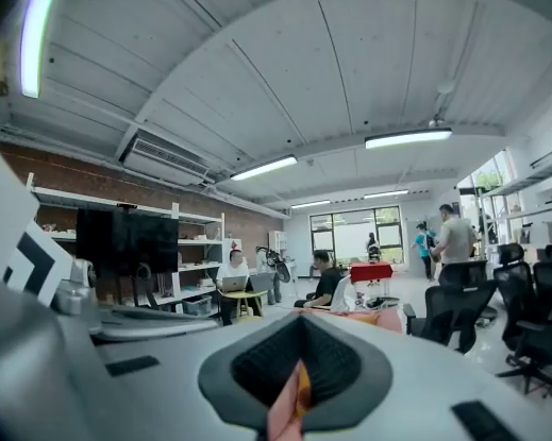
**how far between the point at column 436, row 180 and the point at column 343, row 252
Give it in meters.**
3.455

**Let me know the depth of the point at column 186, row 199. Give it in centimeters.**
317.4

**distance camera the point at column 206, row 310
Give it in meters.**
2.425

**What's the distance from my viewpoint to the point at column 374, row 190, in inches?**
161.6

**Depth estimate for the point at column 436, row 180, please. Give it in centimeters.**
272.7

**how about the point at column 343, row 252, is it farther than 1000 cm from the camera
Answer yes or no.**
no

